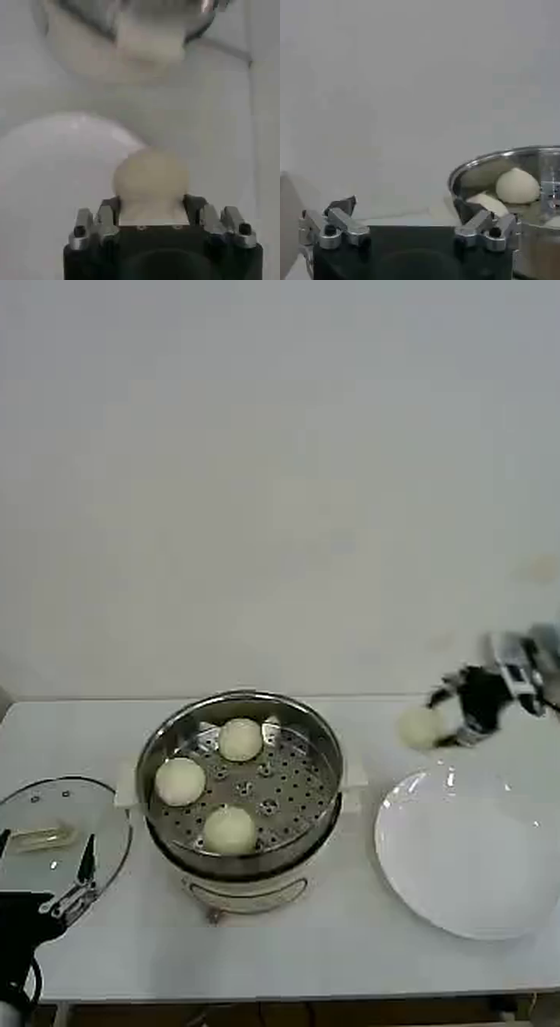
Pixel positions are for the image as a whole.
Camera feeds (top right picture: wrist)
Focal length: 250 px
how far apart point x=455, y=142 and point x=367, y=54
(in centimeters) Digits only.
35.7
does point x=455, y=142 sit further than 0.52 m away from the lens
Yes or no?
Yes
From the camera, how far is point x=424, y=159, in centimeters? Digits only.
76.0
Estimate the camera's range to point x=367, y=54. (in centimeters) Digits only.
68.8
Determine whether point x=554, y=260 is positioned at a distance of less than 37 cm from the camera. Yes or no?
Yes
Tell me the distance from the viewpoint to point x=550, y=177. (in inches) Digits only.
20.0
